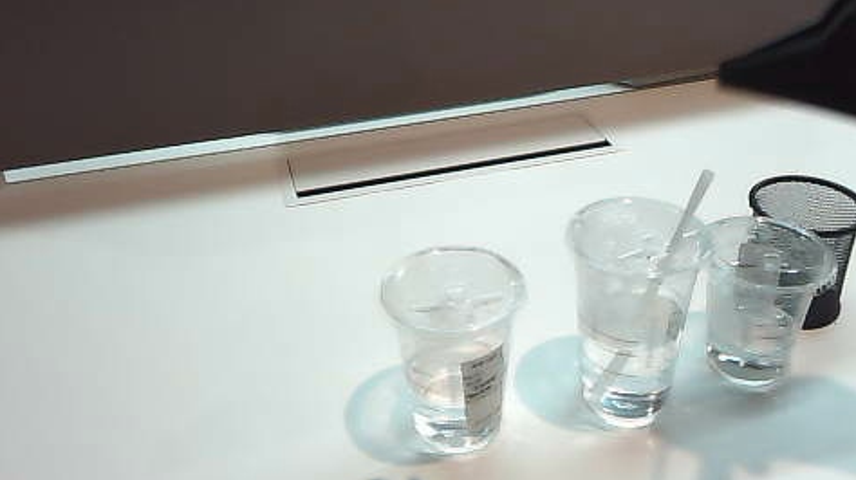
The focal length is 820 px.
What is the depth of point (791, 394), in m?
0.620
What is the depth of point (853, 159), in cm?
94.3
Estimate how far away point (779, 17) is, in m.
1.120
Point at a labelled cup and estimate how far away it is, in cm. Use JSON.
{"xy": [452, 300], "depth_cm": 52.9}
